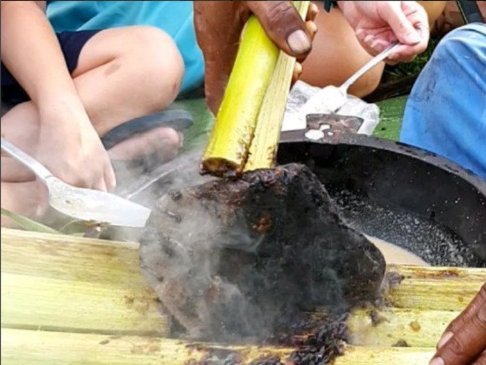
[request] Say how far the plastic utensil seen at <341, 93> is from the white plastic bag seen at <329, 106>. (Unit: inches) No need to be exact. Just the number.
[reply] 2
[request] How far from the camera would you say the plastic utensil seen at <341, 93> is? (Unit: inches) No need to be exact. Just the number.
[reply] 38
